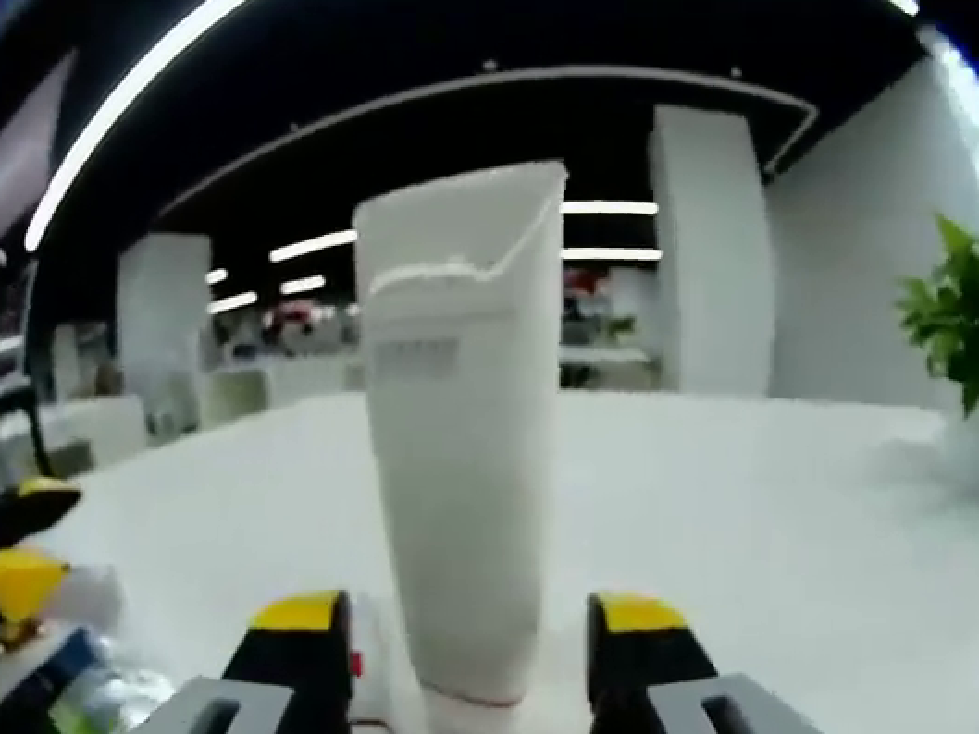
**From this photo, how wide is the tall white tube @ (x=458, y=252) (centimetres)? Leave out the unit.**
5.4

